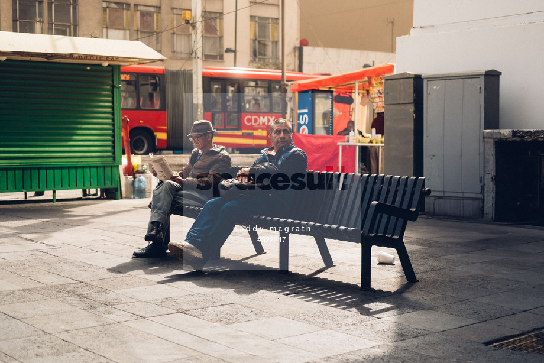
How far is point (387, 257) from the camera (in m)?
6.383
